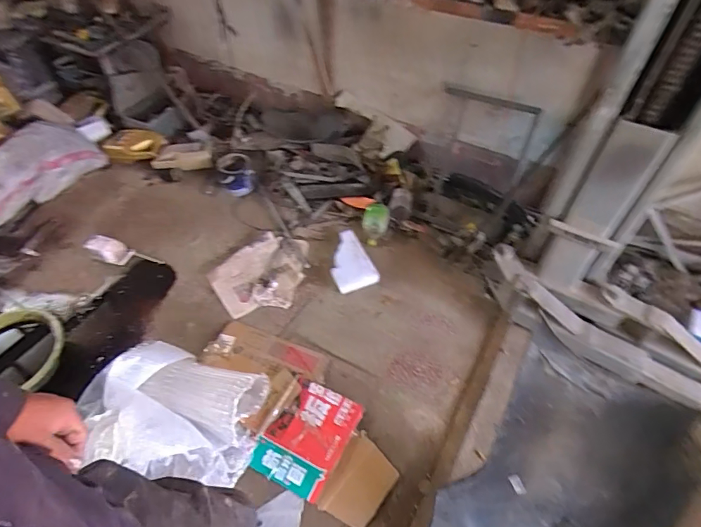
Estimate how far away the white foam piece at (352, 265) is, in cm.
195.4
